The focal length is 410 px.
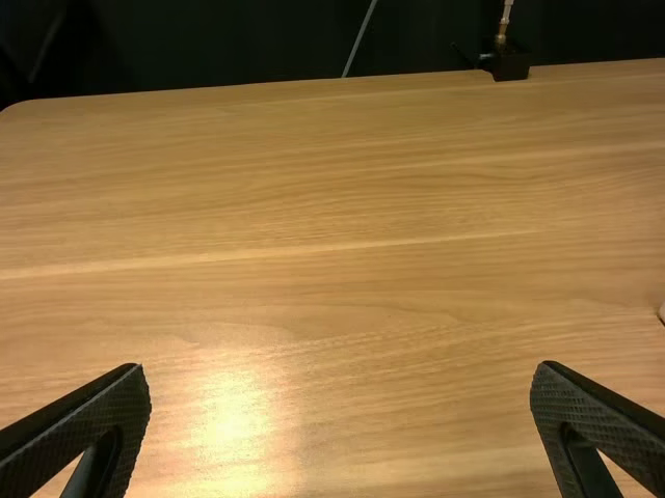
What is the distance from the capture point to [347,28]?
1.885 ft

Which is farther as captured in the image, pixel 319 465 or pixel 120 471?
pixel 319 465

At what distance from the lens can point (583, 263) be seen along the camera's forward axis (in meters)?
0.292

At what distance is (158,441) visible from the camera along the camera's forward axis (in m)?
0.208

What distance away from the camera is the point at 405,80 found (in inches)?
22.03

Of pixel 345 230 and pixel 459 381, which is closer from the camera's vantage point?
pixel 459 381

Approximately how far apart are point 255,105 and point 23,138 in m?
0.272

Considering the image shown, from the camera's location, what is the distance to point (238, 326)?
0.262 meters

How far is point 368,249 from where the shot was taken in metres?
0.310

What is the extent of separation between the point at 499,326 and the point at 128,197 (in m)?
0.333

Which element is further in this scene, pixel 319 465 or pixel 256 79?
pixel 256 79

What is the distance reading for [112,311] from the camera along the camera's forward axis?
27.4 cm

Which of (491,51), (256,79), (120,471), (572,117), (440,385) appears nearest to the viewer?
(120,471)

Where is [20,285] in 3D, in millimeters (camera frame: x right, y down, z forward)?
(-232, 29, 296)

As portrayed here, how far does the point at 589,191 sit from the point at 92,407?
0.399m

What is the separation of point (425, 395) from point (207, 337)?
136mm

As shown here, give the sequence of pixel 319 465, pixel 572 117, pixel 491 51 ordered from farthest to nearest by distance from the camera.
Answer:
pixel 491 51 → pixel 572 117 → pixel 319 465

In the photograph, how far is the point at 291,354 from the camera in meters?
0.245

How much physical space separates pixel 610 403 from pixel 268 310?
223 mm

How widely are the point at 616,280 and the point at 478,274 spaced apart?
0.093 metres

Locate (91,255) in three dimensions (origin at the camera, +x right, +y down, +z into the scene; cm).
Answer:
(-19.2, 0.7, 31.7)

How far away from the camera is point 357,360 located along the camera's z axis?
9.45 inches

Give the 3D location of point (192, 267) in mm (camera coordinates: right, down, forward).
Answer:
(-107, 15, 303)
